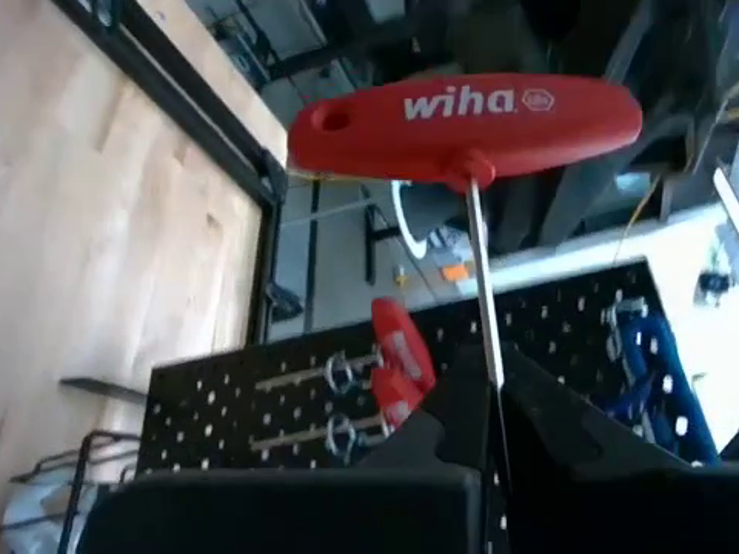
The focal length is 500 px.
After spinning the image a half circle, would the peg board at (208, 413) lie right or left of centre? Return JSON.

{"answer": "right"}

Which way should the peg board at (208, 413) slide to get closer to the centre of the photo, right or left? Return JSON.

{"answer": "right"}

